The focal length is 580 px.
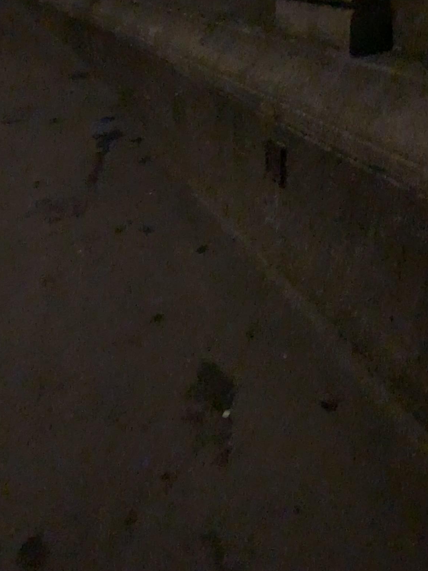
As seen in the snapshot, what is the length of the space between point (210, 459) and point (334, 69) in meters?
1.10

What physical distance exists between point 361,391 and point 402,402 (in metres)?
0.15

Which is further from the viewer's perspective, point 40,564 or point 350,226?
point 350,226

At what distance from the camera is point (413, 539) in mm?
1292

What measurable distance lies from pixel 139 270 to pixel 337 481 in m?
1.20

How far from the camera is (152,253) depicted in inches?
94.8

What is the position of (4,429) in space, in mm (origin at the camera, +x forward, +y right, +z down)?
(1670, -595, 410)

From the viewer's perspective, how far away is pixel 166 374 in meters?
1.81

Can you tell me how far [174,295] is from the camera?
2.16 m

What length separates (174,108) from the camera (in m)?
2.78

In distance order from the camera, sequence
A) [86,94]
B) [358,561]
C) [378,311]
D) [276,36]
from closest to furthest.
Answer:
[358,561], [378,311], [276,36], [86,94]

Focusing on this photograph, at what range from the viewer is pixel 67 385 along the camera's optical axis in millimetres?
1799

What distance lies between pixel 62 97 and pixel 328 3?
3161mm

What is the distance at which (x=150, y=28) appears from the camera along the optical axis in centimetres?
294

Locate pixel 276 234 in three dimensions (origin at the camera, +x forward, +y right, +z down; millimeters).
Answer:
(2032, 219, -178)

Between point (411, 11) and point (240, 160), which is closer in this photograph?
point (411, 11)

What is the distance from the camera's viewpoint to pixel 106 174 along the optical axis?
3.11m

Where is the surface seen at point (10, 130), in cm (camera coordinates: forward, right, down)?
(388, -134, -102)

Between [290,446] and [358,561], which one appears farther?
[290,446]

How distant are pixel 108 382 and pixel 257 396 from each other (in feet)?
1.51

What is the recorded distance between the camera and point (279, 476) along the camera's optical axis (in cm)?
147

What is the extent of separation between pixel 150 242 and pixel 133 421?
101 cm

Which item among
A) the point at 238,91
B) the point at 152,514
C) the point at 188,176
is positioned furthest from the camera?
the point at 188,176
